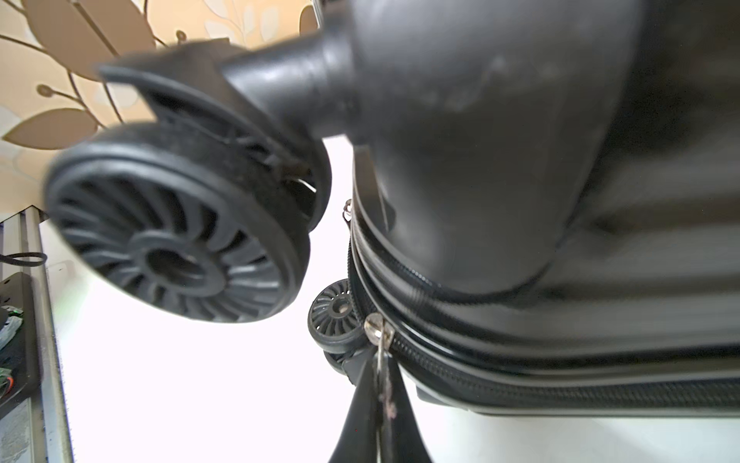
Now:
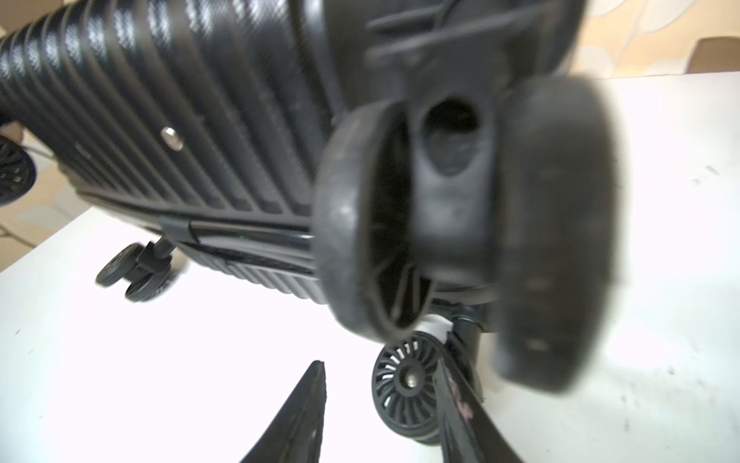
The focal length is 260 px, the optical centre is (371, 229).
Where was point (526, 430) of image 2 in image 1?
out of view
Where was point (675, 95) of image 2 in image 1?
out of view
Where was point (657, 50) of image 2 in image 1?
out of view
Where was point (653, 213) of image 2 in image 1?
out of view
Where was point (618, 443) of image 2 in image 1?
out of view
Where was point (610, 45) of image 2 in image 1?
out of view
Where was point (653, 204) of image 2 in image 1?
out of view
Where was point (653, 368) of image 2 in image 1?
out of view
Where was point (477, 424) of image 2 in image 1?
on the gripper
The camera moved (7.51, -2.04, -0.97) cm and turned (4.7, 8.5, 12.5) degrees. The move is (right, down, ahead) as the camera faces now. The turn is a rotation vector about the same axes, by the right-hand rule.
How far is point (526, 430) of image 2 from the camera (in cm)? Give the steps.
In image 1: out of view, so can't triangulate
Estimated depth ≈ 15.9 cm
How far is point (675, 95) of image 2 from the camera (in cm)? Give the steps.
In image 1: out of view, so can't triangulate
Estimated depth ≈ 33.6 cm
